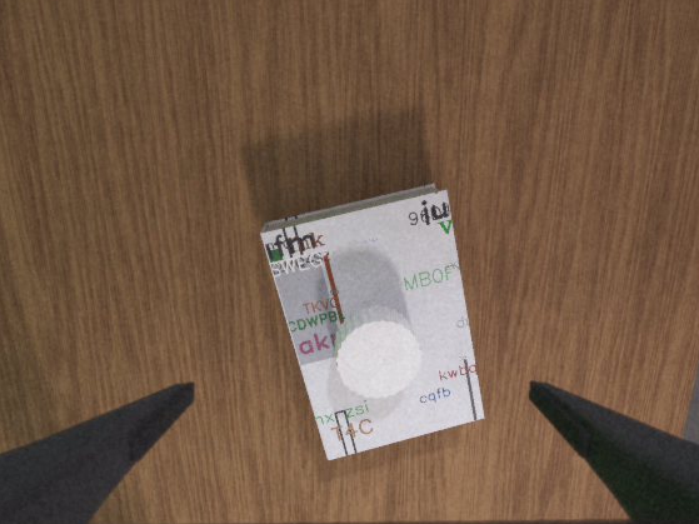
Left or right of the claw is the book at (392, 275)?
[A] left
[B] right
[B] right
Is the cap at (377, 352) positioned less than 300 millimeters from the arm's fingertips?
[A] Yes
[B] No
[A] Yes
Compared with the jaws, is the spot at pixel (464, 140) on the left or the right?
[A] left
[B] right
[B] right
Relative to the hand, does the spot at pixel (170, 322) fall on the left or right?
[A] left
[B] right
[A] left
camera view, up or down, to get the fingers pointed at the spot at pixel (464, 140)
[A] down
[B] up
[B] up
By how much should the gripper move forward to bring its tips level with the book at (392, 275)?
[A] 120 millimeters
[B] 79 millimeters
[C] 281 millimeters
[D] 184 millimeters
[D] 184 millimeters
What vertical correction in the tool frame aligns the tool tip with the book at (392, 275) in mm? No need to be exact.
9 millimeters up
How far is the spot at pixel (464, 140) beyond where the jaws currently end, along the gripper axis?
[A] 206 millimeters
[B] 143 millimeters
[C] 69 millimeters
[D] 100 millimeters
[A] 206 millimeters
